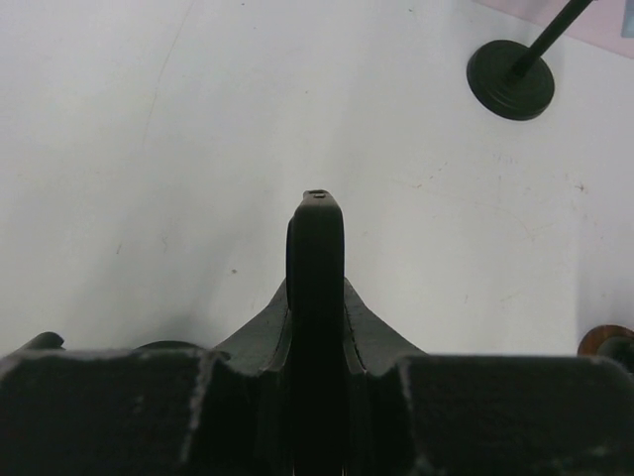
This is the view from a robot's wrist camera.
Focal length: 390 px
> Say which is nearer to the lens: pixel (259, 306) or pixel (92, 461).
pixel (92, 461)
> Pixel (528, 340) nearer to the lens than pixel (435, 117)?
yep
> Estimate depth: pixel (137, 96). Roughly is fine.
about 40 cm
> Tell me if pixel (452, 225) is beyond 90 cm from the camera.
nope
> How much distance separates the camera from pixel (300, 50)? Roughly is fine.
about 46 cm
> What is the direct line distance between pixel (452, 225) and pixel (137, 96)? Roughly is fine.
about 36 cm
